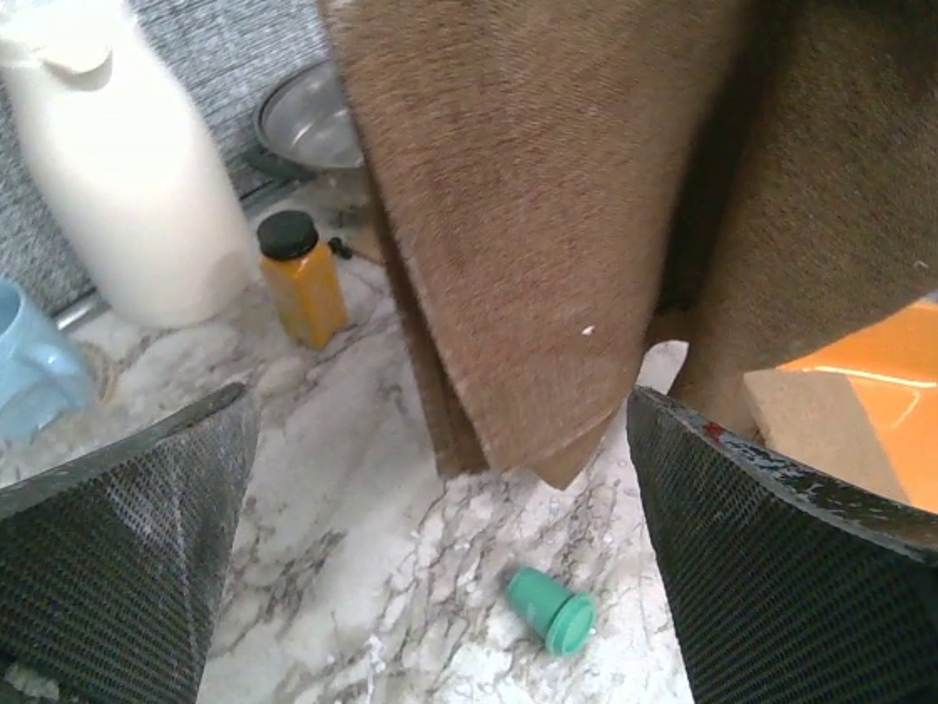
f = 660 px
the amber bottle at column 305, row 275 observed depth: 47 cm
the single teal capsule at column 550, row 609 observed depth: 35 cm
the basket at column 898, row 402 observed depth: 45 cm
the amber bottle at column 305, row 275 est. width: 5 cm
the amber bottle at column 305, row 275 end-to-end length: 11 cm
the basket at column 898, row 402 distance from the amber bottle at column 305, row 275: 43 cm
